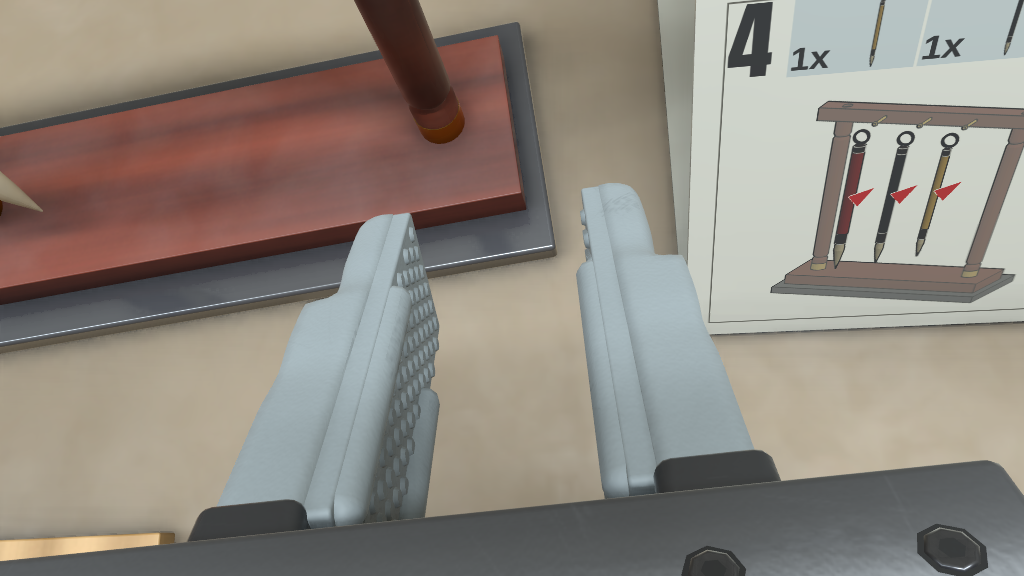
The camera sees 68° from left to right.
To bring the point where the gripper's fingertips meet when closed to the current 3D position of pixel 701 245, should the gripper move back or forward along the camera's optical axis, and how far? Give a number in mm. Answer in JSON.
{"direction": "forward", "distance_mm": 128}

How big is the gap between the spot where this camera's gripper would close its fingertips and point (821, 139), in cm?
14.7

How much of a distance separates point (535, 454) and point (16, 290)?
24.5 cm

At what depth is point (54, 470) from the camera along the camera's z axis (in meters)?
0.34

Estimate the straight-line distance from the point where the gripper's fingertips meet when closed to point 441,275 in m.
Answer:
0.19

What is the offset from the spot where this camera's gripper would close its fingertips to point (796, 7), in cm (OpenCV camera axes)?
(8.4, -7.6, 6.7)

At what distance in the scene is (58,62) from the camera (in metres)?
0.41

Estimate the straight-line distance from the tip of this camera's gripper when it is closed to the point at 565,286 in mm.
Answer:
181

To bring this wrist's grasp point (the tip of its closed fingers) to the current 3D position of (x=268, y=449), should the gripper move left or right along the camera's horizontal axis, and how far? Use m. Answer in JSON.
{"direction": "left", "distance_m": 0.029}

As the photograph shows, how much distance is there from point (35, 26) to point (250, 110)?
0.18m

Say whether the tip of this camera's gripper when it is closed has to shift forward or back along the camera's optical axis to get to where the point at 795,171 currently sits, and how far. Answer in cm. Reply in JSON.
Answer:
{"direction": "forward", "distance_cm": 10.4}

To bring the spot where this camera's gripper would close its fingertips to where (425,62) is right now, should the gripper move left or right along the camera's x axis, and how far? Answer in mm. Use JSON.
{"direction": "left", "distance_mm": 31}

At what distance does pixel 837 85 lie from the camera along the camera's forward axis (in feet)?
0.77

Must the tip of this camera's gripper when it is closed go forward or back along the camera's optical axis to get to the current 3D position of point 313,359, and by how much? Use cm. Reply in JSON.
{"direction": "back", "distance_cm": 4.4}

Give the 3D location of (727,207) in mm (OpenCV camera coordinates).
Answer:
(76, -29, 269)

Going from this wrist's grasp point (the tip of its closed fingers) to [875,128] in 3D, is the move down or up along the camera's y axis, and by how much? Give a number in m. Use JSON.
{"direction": "up", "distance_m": 0.046}

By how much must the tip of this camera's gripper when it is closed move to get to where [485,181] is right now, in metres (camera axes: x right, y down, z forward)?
(-0.010, -0.040, 0.167)

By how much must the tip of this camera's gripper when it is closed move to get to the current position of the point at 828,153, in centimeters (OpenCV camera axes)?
(10.6, -3.9, 9.9)

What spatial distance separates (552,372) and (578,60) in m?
0.15

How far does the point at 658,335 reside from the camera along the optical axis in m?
0.10
